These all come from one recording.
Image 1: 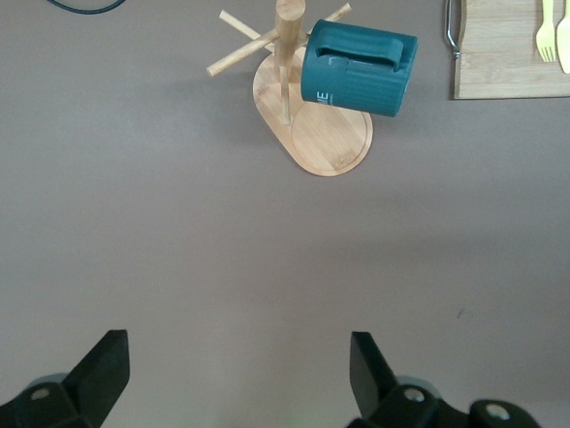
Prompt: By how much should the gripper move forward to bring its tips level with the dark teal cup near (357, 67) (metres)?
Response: Around 0.188 m to go.

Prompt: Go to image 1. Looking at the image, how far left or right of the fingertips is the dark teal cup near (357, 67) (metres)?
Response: 0.095 m to the right, roughly.

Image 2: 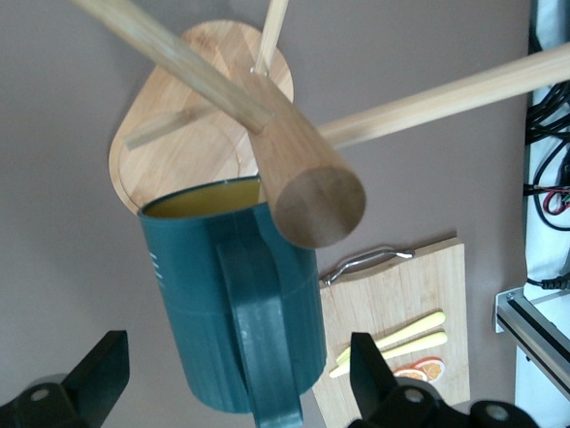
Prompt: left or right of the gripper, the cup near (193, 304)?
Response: The cup near (193, 304)? left.

